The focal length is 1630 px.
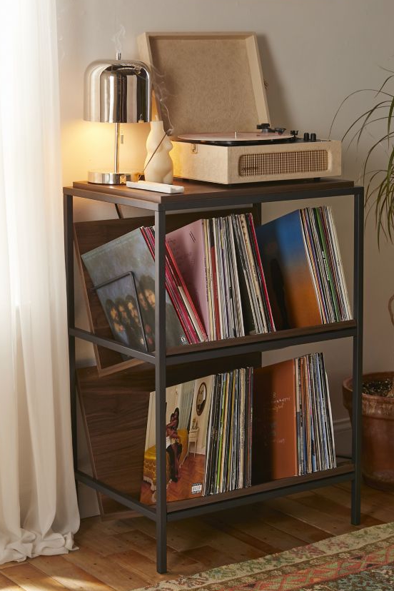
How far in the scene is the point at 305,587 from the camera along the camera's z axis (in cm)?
389

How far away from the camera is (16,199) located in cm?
408

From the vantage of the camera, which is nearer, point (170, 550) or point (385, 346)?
point (170, 550)

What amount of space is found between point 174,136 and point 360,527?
120cm

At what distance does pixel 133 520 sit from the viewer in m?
4.64

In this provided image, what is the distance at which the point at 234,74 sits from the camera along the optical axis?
473cm

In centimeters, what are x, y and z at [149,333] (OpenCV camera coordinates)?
(-12, 10, 416)

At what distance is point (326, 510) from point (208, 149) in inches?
48.8

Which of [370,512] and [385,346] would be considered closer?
[370,512]

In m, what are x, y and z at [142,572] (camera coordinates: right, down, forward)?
(-0.14, 0.69, 4.05)

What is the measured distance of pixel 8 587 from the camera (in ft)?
12.9

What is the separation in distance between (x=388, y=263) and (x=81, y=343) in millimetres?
1462

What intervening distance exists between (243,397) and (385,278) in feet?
4.79

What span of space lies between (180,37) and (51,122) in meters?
0.59

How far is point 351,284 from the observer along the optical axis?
5.43 metres

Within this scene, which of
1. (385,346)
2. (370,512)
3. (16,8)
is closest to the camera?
(16,8)

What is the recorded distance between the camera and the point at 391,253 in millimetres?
5638

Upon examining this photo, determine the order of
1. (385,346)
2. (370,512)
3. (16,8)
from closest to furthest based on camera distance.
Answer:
(16,8) < (370,512) < (385,346)

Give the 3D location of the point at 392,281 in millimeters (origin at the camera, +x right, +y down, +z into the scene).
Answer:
(679, -48, 5649)

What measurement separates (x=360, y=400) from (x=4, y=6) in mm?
1511

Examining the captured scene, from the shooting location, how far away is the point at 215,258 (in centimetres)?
407

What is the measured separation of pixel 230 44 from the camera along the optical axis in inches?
186

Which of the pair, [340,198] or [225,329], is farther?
[340,198]
